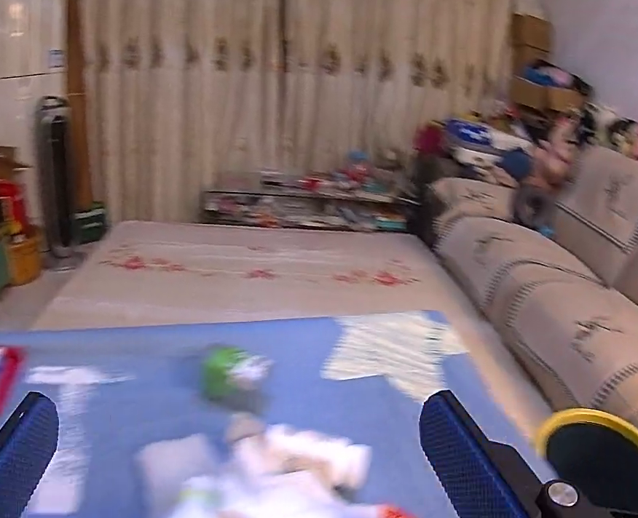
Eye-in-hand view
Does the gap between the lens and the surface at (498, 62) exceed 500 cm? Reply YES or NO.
NO

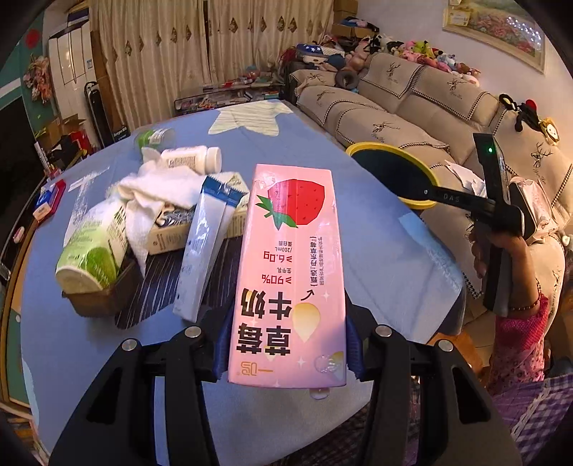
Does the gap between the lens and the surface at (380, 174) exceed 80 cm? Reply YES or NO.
NO

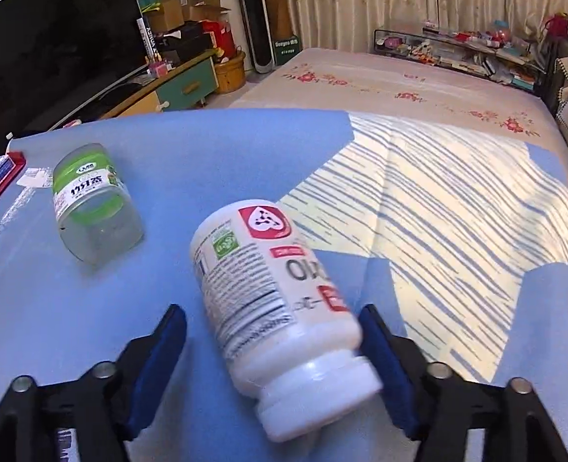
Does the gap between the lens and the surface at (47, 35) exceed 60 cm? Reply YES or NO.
YES

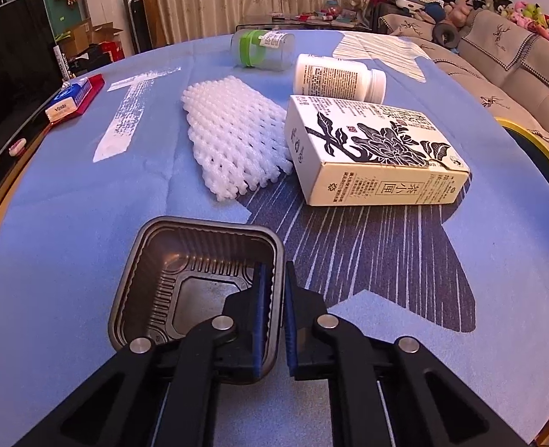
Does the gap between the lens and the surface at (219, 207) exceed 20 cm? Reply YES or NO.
NO

